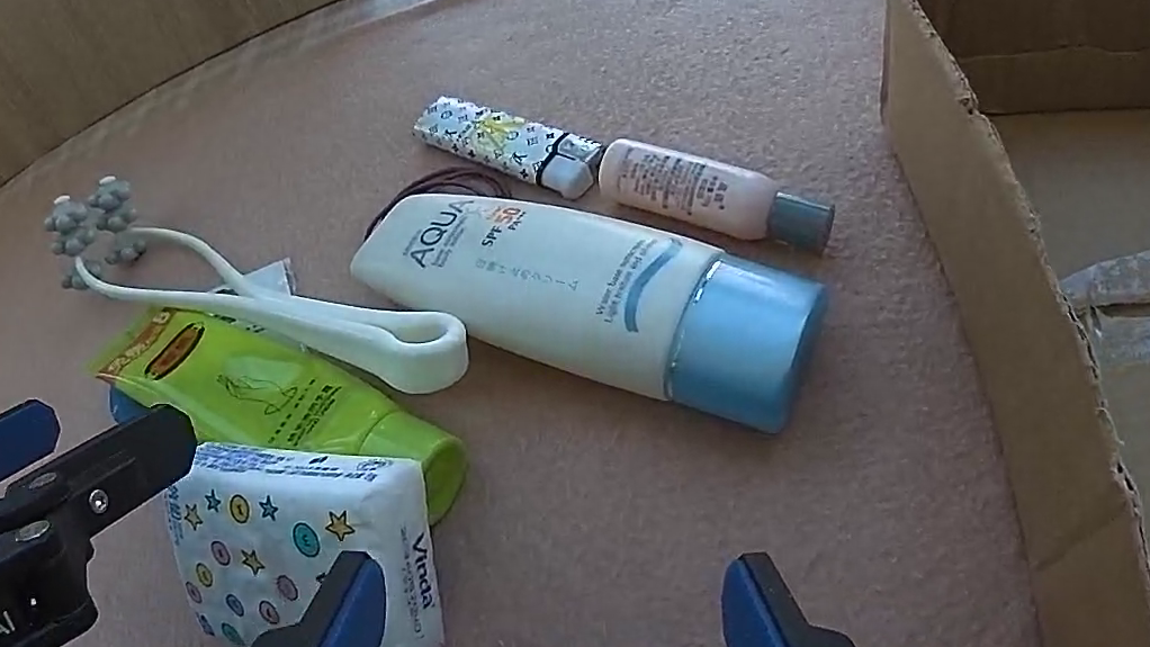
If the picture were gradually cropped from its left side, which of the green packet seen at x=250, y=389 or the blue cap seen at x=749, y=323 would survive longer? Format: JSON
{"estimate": "the blue cap"}
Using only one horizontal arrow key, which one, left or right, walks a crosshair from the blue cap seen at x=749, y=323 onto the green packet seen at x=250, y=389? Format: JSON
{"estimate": "left"}
